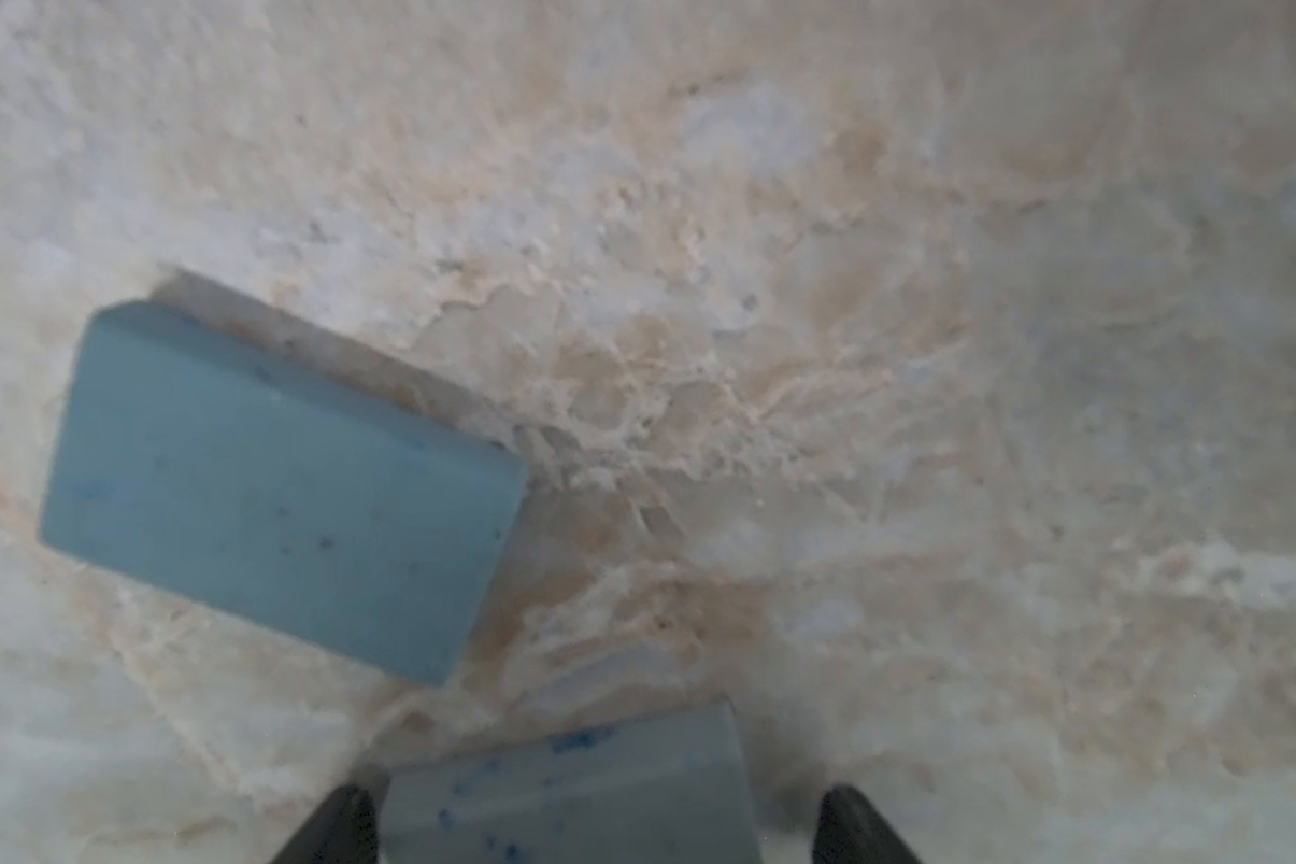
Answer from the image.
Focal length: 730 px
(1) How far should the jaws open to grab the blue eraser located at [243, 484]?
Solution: ~1.0 inches
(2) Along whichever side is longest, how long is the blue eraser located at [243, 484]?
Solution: ~1.7 inches
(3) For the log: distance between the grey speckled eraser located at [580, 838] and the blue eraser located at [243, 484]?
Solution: ~2.2 inches
